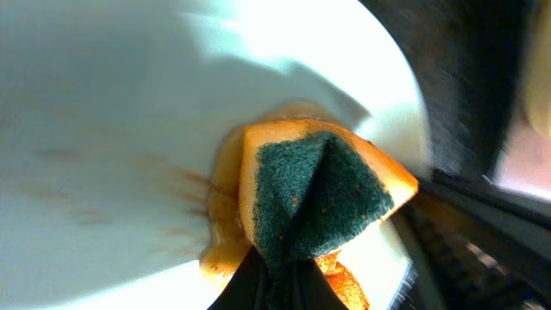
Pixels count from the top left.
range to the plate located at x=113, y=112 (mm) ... 65
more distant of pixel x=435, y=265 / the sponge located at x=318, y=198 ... pixel x=435, y=265
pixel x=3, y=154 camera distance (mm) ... 57
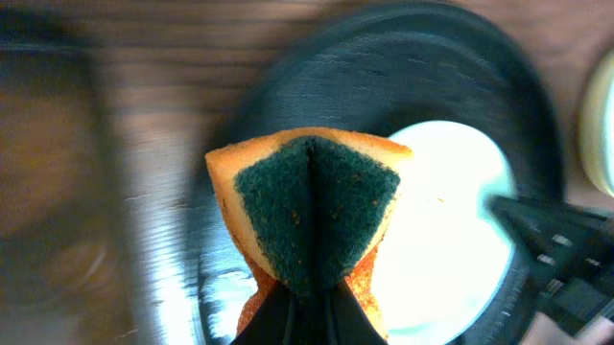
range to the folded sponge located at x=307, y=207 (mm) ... 80
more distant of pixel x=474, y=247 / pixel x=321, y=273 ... pixel x=474, y=247
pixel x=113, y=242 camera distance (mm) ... 173
